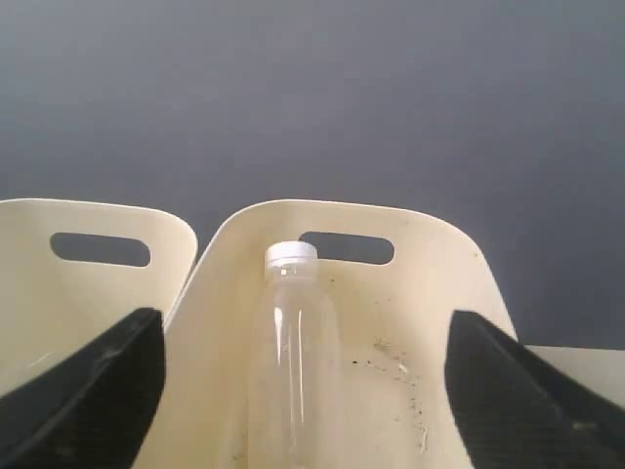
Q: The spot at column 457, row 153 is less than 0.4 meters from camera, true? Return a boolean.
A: false
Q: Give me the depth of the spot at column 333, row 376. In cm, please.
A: In this image, the depth of the spot at column 333, row 376 is roughly 39.6 centimeters.
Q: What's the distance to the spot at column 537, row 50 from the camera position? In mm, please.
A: Relative to the camera, the spot at column 537, row 50 sits at a depth of 570 millimeters.
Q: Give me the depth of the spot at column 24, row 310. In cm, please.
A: The camera sees the spot at column 24, row 310 at a depth of 37.5 centimeters.
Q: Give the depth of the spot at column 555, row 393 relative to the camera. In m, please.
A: The range from the camera to the spot at column 555, row 393 is 0.081 meters.
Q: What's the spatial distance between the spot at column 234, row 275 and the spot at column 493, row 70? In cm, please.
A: The distance separating the spot at column 234, row 275 and the spot at column 493, row 70 is roughly 42.4 centimeters.
